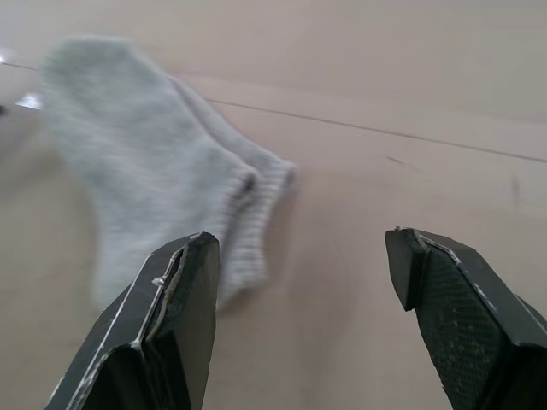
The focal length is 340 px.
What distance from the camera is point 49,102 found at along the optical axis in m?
0.223

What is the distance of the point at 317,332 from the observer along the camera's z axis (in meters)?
0.120

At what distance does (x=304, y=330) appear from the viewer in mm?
122

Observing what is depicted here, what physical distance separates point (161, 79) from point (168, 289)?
0.182m

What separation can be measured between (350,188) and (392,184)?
0.76 inches

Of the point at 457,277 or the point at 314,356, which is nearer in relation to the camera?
the point at 457,277

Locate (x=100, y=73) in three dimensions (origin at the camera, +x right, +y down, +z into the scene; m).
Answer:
(-0.117, -0.089, 0.224)

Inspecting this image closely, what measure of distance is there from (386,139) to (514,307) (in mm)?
122

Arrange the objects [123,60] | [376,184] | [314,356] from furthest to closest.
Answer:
[123,60], [376,184], [314,356]

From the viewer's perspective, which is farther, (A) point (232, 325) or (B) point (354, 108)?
(B) point (354, 108)

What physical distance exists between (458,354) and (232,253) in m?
0.100

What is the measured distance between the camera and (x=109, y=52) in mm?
226

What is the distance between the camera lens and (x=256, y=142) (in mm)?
185

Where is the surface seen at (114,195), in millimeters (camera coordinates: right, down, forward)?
(-87, -5, 182)

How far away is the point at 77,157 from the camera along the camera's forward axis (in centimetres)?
19.8

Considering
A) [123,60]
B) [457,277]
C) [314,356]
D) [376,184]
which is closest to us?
[457,277]

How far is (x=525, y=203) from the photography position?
0.137 m

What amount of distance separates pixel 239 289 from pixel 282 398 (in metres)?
0.045

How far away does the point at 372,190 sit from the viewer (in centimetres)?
15.6

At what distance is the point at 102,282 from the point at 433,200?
6.22 inches

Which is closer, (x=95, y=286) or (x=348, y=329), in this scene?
(x=348, y=329)

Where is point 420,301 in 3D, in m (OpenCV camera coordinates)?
(0.037, 0.025, 0.084)

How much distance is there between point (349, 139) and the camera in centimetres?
17.4
